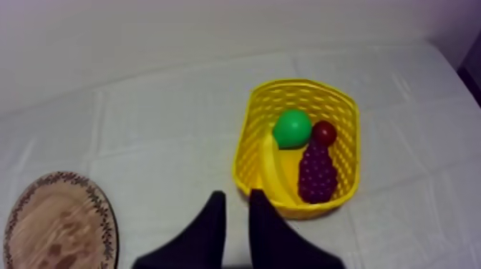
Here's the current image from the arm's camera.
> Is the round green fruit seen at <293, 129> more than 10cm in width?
No.
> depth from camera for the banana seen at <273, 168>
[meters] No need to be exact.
~0.45m.
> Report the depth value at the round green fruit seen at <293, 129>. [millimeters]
~466mm.
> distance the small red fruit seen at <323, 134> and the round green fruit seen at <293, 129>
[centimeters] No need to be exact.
~6cm.
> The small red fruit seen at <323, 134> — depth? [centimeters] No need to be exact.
~47cm.
